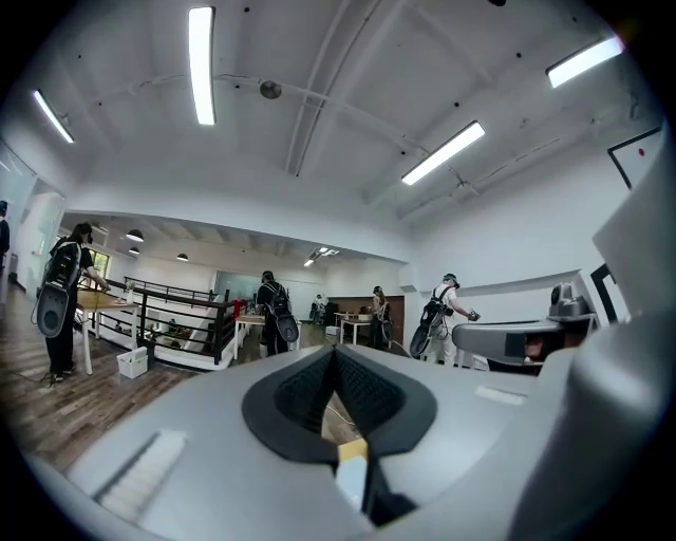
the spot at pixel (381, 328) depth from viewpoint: 3.55 m
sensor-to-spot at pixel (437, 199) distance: 2.77 m
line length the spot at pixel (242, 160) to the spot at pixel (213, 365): 3.46 m
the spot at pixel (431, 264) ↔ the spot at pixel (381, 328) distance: 1.84 m
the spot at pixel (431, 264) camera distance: 3.19 m
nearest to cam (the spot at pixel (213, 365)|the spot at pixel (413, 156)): The spot at pixel (213, 365)
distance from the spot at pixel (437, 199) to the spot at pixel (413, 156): 1.09 m
